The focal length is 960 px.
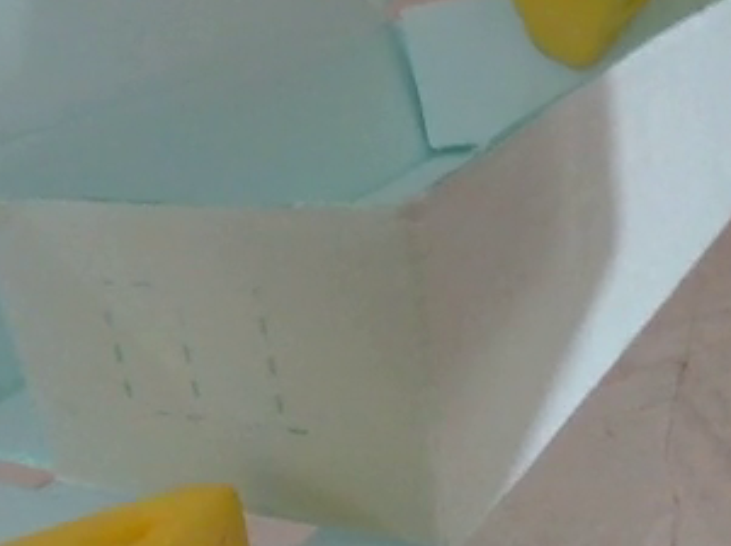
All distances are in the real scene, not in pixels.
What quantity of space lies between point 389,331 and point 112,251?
0.04 m

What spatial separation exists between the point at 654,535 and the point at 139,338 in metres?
0.16

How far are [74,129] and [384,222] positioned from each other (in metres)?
0.12

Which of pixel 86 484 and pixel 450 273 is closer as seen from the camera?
pixel 450 273

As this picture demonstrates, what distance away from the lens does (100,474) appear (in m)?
0.14

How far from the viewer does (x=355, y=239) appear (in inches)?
3.81

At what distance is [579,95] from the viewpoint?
0.366ft

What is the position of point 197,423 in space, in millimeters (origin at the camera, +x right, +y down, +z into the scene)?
(-20, 18, 122)

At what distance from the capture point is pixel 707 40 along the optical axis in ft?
0.48

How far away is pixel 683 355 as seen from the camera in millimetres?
253

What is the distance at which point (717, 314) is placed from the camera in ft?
0.83

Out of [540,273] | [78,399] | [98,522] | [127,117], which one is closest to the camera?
[98,522]

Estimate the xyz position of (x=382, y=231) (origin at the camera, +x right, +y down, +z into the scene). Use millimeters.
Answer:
(2, -4, 94)

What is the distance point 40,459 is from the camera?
0.16 metres

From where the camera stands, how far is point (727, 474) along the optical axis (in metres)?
0.24

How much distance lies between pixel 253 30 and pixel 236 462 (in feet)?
0.43

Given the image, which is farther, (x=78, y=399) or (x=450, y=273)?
(x=78, y=399)

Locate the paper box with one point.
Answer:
[355,321]
